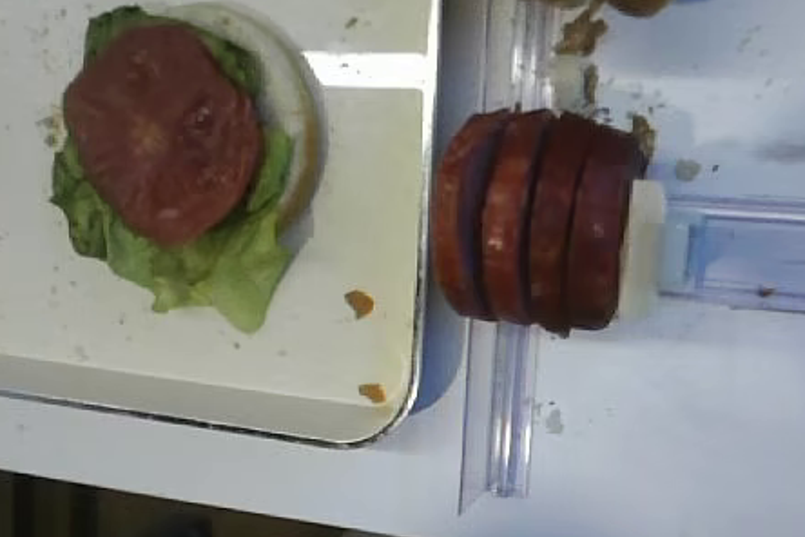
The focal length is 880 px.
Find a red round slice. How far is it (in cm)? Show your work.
Location: (165, 131)
Endpoints: (98, 189), (227, 80)
Apparent size = sqrt((227 - 98)^2 + (189 - 80)^2) = 169 px
Real size ≈ 5.9 cm
Distance = focal length * real size / apparent size = 880 * 5.9 / 169 = 30.7 cm
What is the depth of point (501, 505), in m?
0.319
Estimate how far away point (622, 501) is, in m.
0.307
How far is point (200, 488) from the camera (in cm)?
35.3
